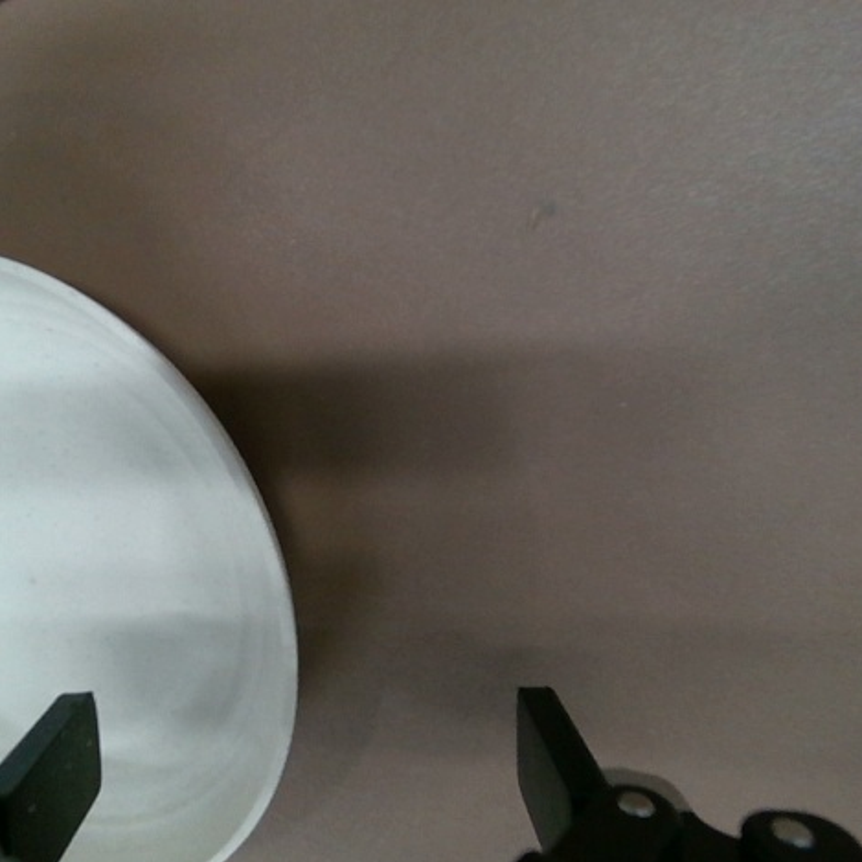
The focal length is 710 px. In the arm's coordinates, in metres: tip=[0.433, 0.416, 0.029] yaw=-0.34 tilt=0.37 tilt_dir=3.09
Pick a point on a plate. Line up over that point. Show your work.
Plate: at (13, 519)
Going straight down, the gripper lands at: (356, 638)
Error right in the picture ~ -0.110 m
Error up in the picture ~ 0.025 m
Picture right, in the arm's axes = (cos(yaw), sin(yaw)) = (cos(-0.34), sin(-0.34)) = (0.943, -0.333)
Picture up, in the arm's axes = (-sin(yaw), cos(yaw)) = (0.333, 0.943)
Move = error right * picture right + error up * picture up = -0.110 * (0.943, -0.333) + 0.025 * (0.333, 0.943) = (-0.095, 0.060) m
Target = tip + move = (0.433, 0.416) + (-0.095, 0.060) = (0.338, 0.476) m
Length of the move = sqrt((-0.095)**2 + 0.060**2) = 0.112 m
Lined up already (within 0.02 m)? 0.112 >= 0.02, so no
